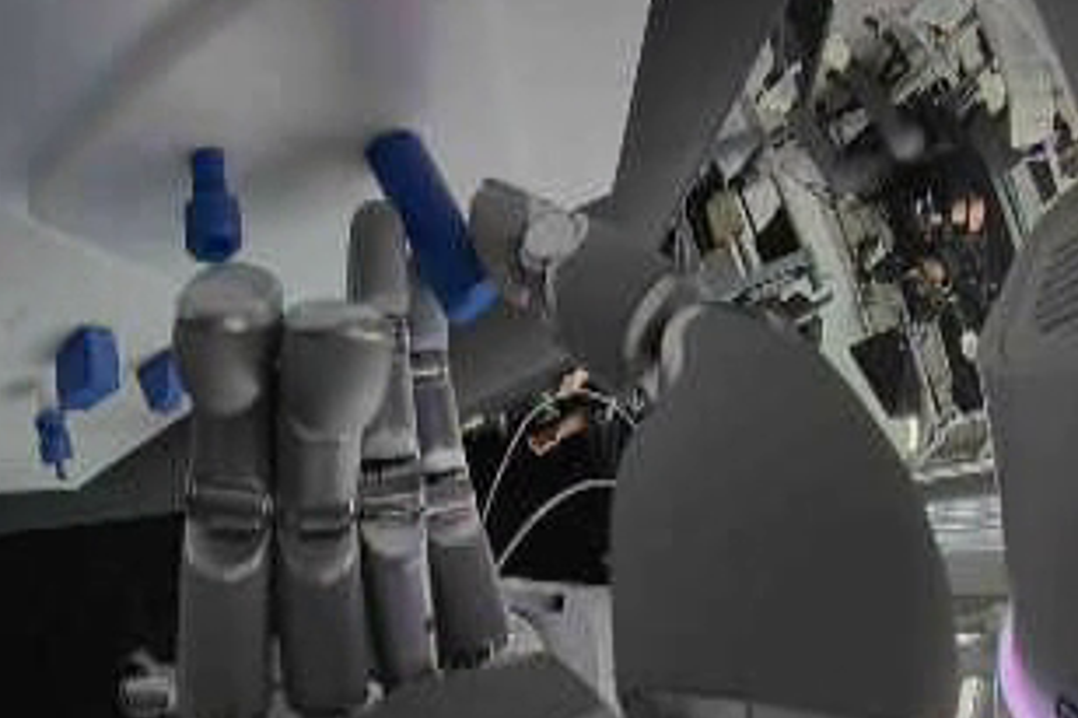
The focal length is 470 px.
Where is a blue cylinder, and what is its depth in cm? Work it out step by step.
Pixel: (442, 246)
Endpoints: (390, 135), (474, 316)
Apparent size = sqrt((474 - 390)^2 + (316 - 135)^2) = 200 px
True size ≈ 4.7 cm
Distance from the camera = focal length * true size / apparent size = 470 * 4.7 / 200 = 11.0 cm
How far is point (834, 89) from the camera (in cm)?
221.5
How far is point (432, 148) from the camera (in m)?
0.139
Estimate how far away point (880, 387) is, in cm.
273.4
